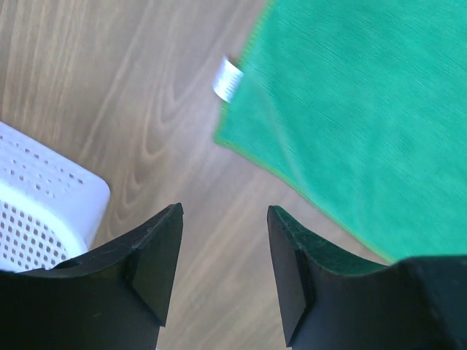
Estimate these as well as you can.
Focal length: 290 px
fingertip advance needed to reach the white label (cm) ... 11.9
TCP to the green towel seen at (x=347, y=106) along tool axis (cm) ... 9.8
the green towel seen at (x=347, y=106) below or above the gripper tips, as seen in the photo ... above
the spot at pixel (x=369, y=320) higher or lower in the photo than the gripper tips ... lower
